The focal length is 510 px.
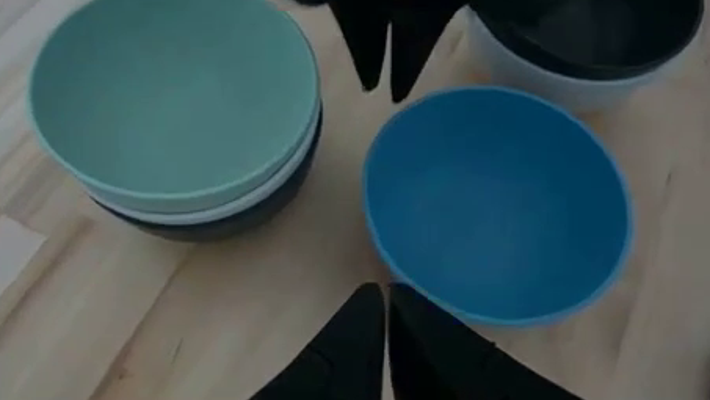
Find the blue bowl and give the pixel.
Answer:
(497,203)

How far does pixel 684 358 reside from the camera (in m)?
0.324

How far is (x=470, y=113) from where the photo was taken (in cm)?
33.4

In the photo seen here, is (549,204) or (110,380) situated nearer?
(110,380)

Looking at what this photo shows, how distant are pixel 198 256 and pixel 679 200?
35.3 cm

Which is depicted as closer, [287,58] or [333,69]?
[287,58]

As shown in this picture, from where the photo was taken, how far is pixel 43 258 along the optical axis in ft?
1.112

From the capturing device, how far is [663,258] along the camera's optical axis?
35.7cm

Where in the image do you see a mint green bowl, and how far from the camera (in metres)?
(171,85), 0.321 metres

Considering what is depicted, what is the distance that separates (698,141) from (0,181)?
0.535 meters

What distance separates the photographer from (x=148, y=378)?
30.6cm

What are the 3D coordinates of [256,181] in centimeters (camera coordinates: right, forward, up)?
(-4.9, 25.4, 0.9)

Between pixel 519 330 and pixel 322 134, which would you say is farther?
pixel 322 134

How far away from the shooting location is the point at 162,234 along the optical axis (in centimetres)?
28.0

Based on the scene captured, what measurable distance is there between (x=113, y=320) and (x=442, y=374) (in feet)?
1.023

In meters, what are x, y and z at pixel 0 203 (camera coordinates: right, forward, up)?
(-0.255, 0.357, -0.002)

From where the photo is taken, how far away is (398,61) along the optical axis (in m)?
0.291

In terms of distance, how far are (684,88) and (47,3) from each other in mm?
557

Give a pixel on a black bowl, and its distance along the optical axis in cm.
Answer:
(599, 0), 39.2 cm

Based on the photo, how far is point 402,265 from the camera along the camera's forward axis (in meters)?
0.315
